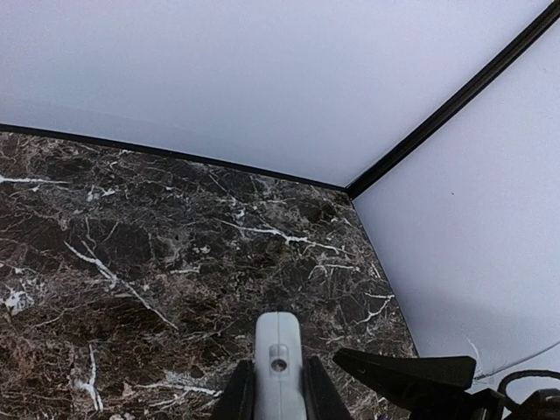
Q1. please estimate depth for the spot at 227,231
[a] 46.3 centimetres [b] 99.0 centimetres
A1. a

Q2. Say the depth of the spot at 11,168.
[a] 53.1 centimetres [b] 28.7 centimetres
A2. b

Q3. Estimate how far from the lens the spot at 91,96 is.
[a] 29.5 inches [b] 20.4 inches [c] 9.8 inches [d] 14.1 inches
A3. d

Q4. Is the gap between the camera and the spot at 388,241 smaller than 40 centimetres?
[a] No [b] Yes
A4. a

